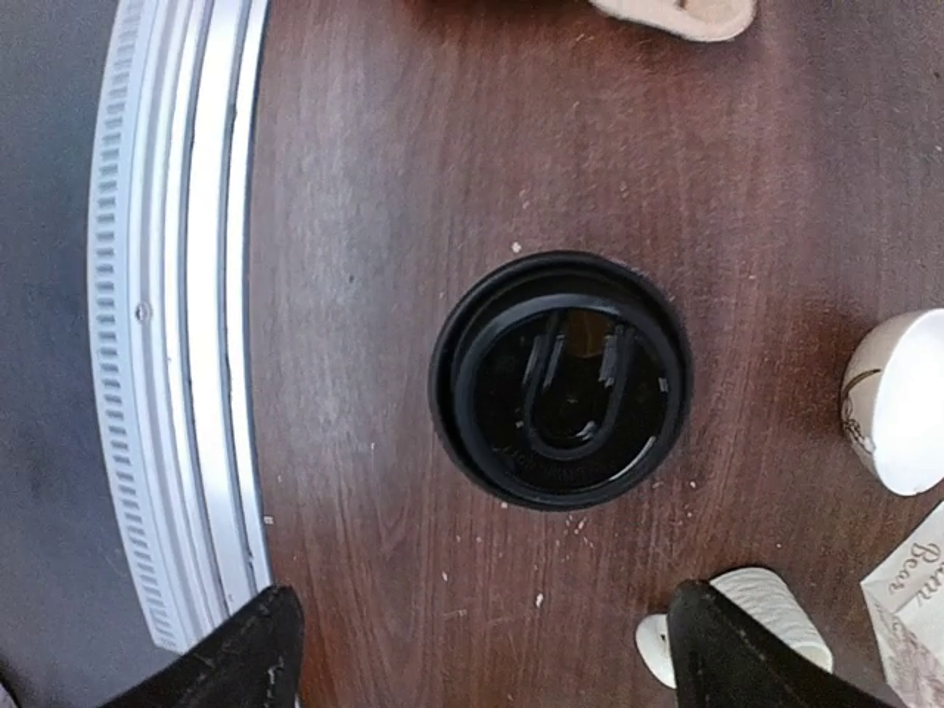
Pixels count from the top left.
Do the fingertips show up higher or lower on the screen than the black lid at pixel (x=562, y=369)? Lower.
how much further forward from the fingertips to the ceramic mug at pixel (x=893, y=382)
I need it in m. Approx. 0.124 m.
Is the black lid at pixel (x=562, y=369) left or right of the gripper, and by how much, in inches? Right 0.9 in.
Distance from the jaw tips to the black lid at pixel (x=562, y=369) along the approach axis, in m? Approx. 0.072 m.
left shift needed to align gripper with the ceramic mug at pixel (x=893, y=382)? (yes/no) No.
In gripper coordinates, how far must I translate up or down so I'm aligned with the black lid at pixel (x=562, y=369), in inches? Up 0.9 in.
